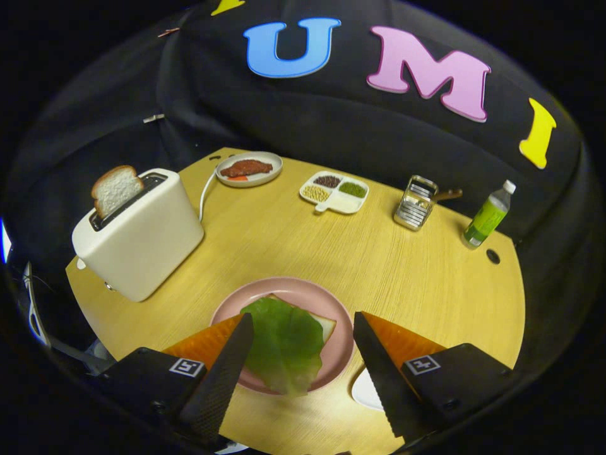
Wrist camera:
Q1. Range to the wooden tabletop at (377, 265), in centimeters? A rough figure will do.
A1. The camera is separated from the wooden tabletop at (377, 265) by 36 centimeters.

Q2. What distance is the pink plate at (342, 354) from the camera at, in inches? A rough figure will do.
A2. The distance between the lens and the pink plate at (342, 354) is 9 inches.

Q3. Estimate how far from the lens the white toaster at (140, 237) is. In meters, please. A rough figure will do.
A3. The white toaster at (140, 237) sits 0.24 meters from the camera.

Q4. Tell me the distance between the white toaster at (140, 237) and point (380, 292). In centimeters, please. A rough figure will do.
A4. The estimated distance from point (380, 292) to the white toaster at (140, 237) is 40 centimeters.

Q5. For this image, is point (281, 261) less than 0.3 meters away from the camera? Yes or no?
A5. No.

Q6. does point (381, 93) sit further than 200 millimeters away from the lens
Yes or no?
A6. Yes.

